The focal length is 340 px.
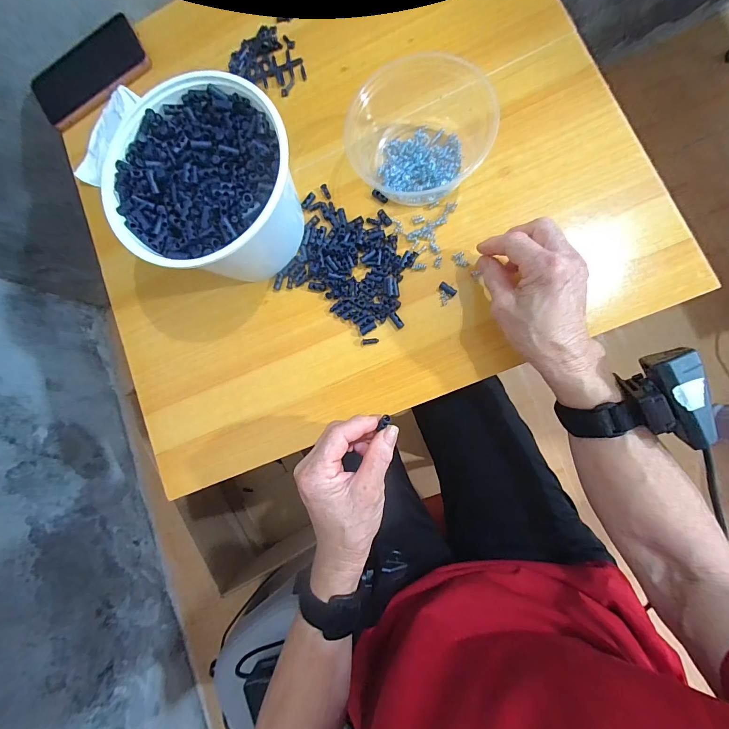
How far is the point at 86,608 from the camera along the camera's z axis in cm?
70.9

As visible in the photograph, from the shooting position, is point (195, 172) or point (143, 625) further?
point (143, 625)

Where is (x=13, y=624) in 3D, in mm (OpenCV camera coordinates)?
(-611, 452, 593)

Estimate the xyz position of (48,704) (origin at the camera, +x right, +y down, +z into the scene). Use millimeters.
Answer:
(-561, 604, 603)

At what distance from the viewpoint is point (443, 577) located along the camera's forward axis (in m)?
0.377

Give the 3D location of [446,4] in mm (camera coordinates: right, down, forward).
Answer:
(90, -395, 384)

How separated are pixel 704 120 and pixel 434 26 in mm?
859

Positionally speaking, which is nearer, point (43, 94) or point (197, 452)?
point (197, 452)

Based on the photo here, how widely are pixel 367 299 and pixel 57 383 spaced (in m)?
0.889

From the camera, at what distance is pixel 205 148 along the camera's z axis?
0.317 m

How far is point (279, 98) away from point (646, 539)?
57.4cm

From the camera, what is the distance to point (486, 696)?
231 mm

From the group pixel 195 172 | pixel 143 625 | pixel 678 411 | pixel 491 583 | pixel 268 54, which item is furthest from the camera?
pixel 143 625

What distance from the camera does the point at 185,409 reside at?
393 millimetres

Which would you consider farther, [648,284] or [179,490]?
[179,490]

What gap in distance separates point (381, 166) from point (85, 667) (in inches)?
40.82

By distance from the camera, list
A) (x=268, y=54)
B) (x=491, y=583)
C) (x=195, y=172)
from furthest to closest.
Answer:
(x=268, y=54), (x=491, y=583), (x=195, y=172)

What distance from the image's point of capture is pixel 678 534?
0.833 ft

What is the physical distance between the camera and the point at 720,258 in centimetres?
78.3

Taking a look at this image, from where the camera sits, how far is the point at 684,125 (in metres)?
0.832

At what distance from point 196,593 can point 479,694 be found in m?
0.944

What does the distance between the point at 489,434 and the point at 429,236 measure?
0.735ft

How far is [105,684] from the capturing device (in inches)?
27.30
